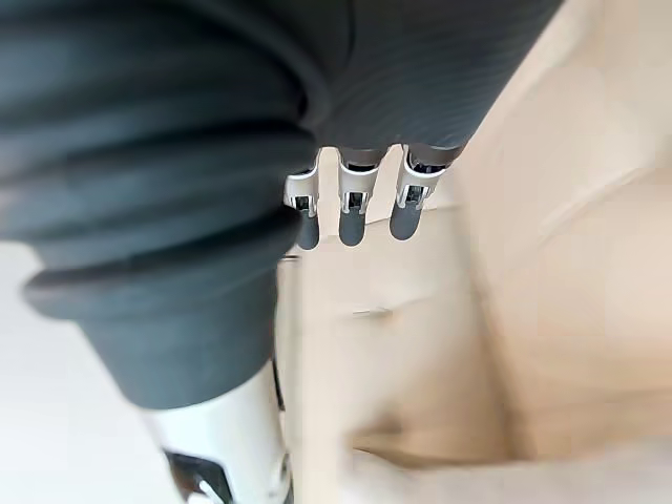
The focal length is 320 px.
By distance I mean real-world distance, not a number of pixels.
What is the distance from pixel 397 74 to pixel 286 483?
0.10 m

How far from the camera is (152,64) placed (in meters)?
0.04

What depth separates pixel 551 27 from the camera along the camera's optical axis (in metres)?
0.36

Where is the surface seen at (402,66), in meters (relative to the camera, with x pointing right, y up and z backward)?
(0.014, 0.038, -0.061)

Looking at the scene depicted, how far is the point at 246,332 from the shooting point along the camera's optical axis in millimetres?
65

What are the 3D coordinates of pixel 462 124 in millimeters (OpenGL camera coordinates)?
(34, 36, -80)

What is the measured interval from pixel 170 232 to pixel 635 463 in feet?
1.15

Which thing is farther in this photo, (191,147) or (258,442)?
(258,442)

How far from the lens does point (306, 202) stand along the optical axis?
0.485ft

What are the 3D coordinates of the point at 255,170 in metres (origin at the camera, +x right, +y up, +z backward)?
(-0.012, 0.016, -0.054)

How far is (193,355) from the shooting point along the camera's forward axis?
60 millimetres

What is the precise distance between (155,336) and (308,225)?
11.1 centimetres

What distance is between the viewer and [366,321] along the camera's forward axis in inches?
24.37

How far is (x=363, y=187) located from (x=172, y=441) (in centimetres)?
14.0

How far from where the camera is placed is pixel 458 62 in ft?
0.20

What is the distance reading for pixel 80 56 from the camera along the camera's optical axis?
0.116ft

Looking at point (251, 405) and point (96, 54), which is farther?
point (251, 405)

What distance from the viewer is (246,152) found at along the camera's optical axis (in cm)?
5.1

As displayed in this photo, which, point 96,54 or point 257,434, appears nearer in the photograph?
point 96,54

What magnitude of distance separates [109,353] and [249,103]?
2.04 inches

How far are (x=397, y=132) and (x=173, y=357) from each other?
0.237ft
